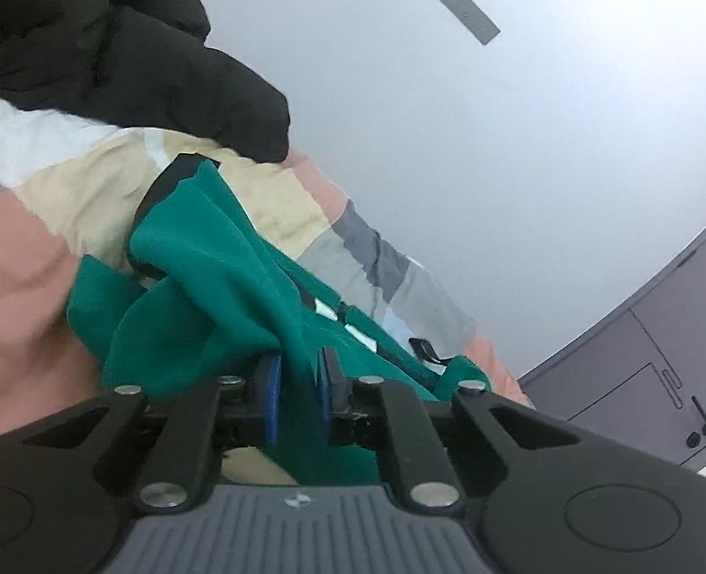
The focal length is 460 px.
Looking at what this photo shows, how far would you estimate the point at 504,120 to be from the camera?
1.572 metres

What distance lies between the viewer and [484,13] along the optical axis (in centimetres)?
139.9

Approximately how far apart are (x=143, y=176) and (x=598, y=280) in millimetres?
1870

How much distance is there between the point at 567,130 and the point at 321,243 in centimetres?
133.6

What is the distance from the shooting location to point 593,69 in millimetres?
1426

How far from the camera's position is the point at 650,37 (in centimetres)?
131.3

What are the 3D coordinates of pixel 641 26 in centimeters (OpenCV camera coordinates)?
(115.9, -95.4, 130.4)

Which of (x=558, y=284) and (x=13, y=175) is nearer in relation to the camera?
(x=13, y=175)

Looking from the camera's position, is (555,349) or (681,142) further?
(555,349)

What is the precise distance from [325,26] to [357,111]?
13.43 inches

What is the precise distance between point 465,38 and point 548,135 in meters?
0.477

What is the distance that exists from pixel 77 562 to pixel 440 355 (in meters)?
0.689

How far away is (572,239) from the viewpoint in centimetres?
173.5

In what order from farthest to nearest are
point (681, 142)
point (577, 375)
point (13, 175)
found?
1. point (577, 375)
2. point (681, 142)
3. point (13, 175)

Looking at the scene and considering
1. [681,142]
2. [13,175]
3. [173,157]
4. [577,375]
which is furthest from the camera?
[577,375]

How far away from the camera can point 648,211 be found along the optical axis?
1628 millimetres

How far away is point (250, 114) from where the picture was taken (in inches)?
24.13

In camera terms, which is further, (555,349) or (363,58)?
(555,349)

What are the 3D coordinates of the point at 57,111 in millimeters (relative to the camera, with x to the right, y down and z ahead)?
(-310, -184, 388)

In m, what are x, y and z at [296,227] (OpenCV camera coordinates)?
(-0.082, -0.086, 0.658)

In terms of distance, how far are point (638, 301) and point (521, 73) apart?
112.5 centimetres

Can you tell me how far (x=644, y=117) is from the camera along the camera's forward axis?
1.466 meters

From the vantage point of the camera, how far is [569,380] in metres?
1.846
